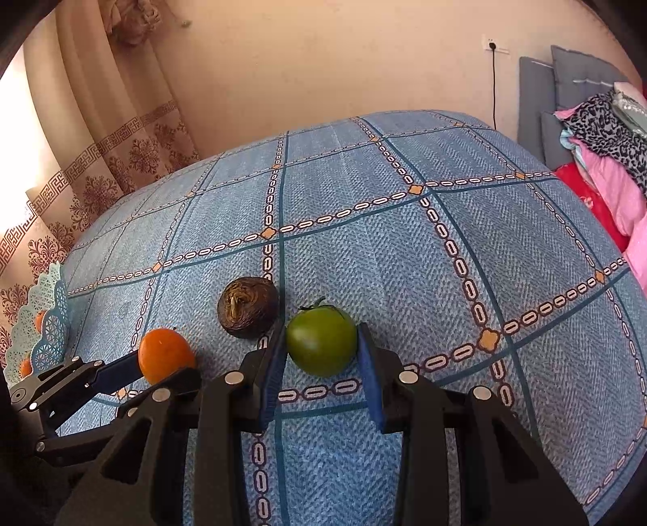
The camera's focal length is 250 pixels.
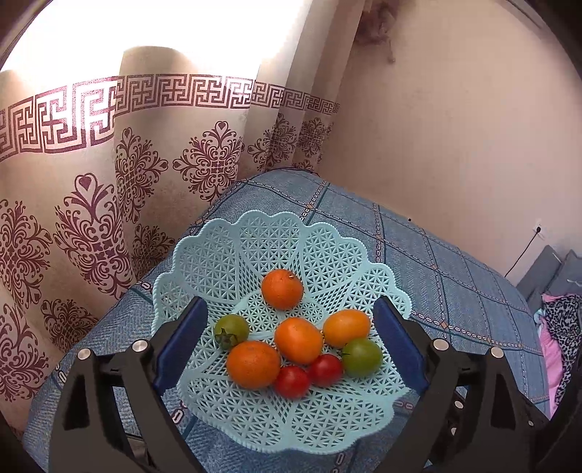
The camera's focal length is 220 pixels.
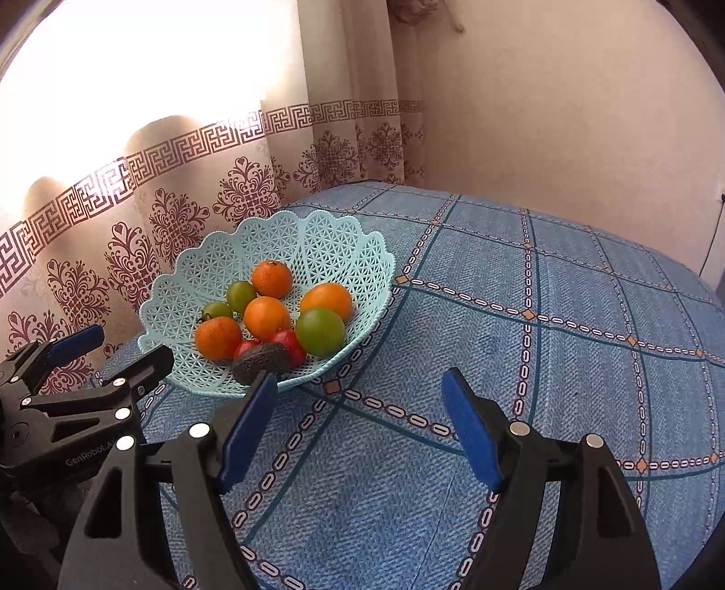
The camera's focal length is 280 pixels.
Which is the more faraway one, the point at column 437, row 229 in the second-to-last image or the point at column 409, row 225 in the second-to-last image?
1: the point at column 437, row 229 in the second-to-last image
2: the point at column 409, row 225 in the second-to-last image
1: the point at column 437, row 229 in the second-to-last image
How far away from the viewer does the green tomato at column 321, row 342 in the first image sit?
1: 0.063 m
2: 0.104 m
2: 0.104 m
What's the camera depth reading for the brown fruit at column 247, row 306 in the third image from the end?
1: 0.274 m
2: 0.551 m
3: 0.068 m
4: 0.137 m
4: 0.137 m
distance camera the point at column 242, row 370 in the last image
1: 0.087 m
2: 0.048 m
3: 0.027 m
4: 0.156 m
4: 0.156 m
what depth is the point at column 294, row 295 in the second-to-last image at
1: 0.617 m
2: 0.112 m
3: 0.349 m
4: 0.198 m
4: 0.198 m
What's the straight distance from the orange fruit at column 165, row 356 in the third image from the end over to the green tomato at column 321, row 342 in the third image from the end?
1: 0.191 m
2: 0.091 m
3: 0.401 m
2: 0.091 m
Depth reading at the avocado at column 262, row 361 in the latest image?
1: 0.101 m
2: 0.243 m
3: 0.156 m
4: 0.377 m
3: 0.156 m
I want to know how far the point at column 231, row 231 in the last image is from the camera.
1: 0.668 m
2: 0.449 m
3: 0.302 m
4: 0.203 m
2: 0.449 m
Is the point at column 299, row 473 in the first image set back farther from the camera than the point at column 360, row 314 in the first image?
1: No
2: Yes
1: No
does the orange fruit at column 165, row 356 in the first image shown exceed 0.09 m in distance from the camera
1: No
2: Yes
2: Yes
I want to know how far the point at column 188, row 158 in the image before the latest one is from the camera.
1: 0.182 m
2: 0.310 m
2: 0.310 m
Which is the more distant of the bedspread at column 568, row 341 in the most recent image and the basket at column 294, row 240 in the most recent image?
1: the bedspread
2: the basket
2: the basket
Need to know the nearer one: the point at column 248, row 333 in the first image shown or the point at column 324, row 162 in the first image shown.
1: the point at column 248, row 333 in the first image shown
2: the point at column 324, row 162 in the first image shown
1: the point at column 248, row 333 in the first image shown
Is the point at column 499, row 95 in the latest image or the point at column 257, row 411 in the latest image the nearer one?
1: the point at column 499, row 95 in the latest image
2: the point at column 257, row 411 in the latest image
2: the point at column 257, row 411 in the latest image
